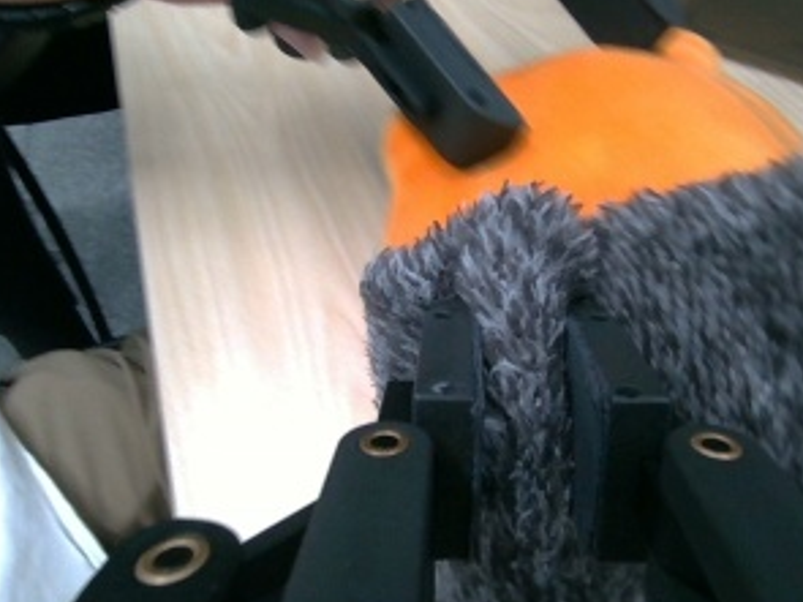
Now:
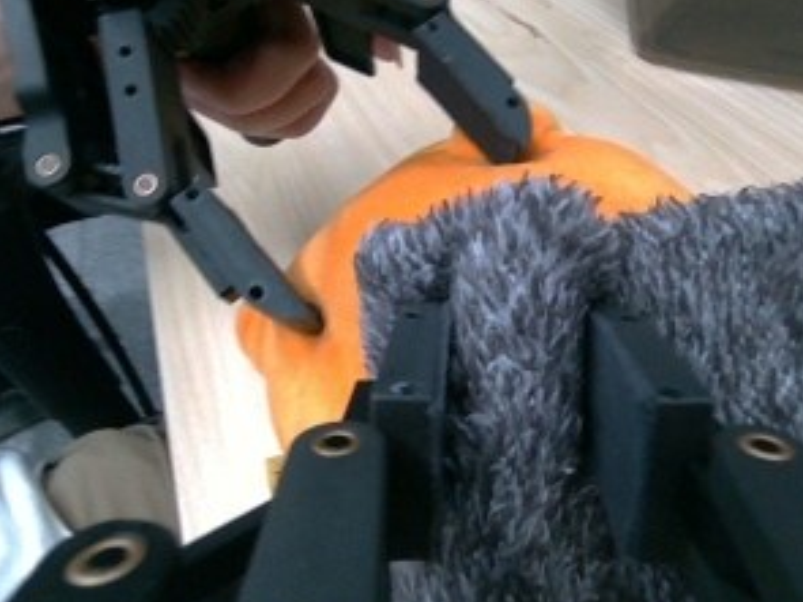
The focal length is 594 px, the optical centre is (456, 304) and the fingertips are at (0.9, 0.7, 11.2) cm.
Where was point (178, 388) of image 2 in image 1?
[166, 316]
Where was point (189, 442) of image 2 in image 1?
[178, 375]
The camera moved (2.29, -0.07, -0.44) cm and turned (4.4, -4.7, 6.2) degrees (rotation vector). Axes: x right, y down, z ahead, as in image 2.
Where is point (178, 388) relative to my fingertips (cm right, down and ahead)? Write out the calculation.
Same point in image 1: (166, 316)
Lens distortion: small
Without the rotation = (166, 316) rotated by (-4.4, 4.7, -6.2) degrees = (228, 388)
Disparity in x = 228 - 178 = 50 px
Pixels from centre = 228 - 456 = -228 px
Depth = (focal length * move right - pixels from centre * move ahead) / disparity = (594 * 2.29 - (-228) * (-0.44)) / 50 = (1360.26 - 100.32) / 50 = 1259.94 / 50 = 25.2 cm
Right of the camera = (x - centre x) * depth / focal length = (178 - 456) * 25.2 / 594 = -11.8 cm
Down from the camera = (y - centre y) * depth / focal length = (388 - 304) * 25.2 / 594 = 3.6 cm
From the fingertips = (right, down, depth) - fingertips = (-11.8, 3.6, 25.2) - (0.9, 0.7, 11.2) = (-12.7, 2.9, 14.0) cm
If I closed now, would that point be between the fingertips? no
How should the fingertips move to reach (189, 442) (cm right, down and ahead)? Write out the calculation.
Same point in image 1: (178, 375)
Lens distortion: small
Without the rotation = (178, 375) rotated by (-4.4, 4.7, -6.2) degrees = (243, 445)
Disparity in x = 243 - 189 = 54 px
Pixels from centre = 243 - 456 = -213 px
Depth = (focal length * move right - pixels from centre * move ahead) / disparity = (594 * 2.29 - (-213) * (-0.44)) / 54 = (1360.26 - 93.72) / 54 = 1266.54 / 54 = 23.5 cm
Right of the camera = (x - centre x) * depth / focal length = (189 - 456) * 23.5 / 594 = -10.6 cm
Down from the camera = (y - centre y) * depth / focal length = (442 - 304) * 23.5 / 594 = 5.5 cm
From the fingertips = (right, down, depth) - fingertips = (-10.6, 5.5, 23.5) - (0.9, 0.7, 11.2) = (-11.5, 4.8, 12.3) cm
If I closed now, would that point be between the fingertips? no
